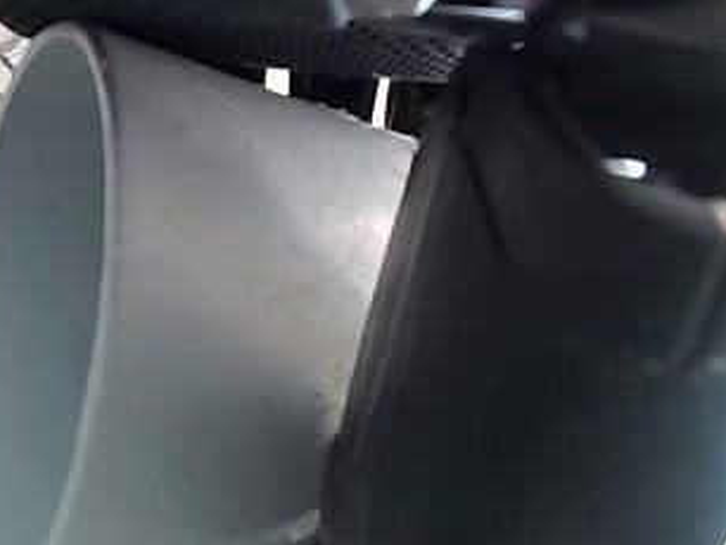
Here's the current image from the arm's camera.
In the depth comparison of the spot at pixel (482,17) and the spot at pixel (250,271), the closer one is the spot at pixel (482,17).
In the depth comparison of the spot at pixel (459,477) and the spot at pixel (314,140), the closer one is the spot at pixel (459,477).
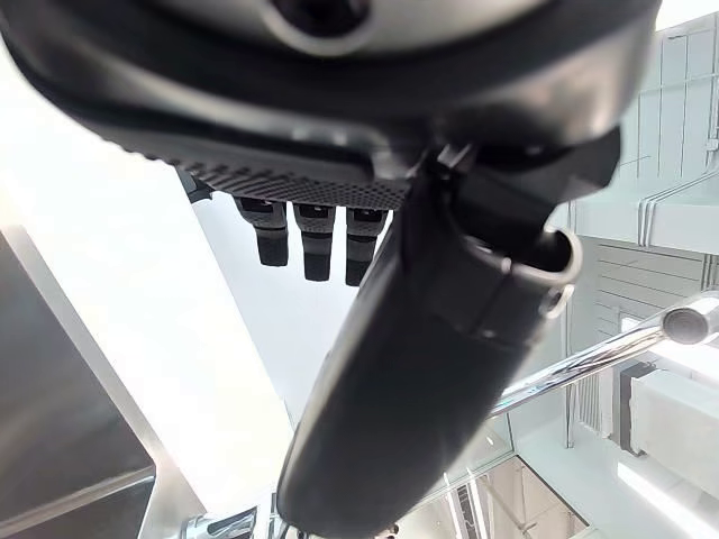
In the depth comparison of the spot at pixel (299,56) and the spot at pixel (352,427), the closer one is the spot at pixel (299,56).
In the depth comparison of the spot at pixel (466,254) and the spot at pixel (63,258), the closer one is the spot at pixel (466,254).
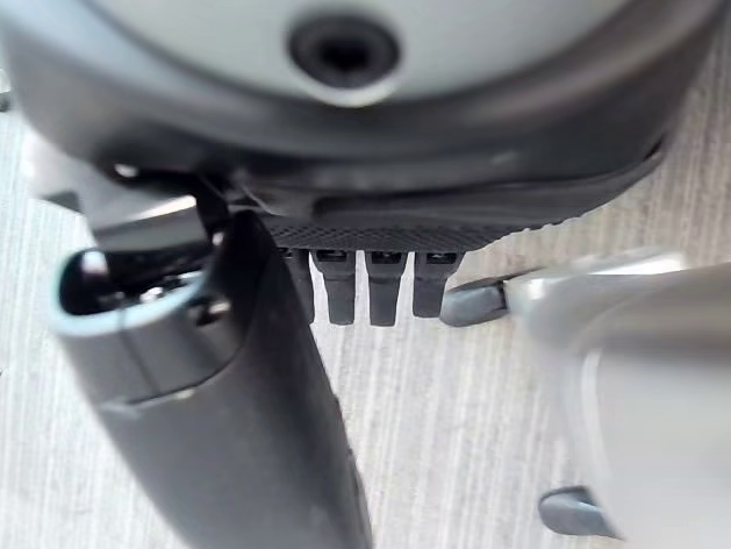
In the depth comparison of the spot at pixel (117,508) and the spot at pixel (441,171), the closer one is the spot at pixel (441,171).
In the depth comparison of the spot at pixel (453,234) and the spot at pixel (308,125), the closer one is the spot at pixel (308,125).
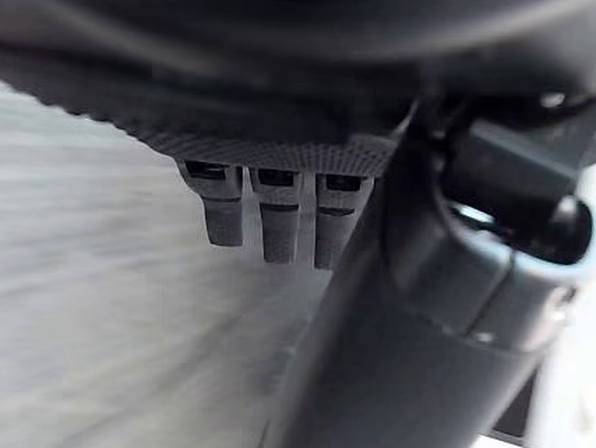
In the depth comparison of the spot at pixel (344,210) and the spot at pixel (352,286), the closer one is the spot at pixel (352,286).
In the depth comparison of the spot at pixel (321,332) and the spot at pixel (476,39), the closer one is the spot at pixel (476,39).
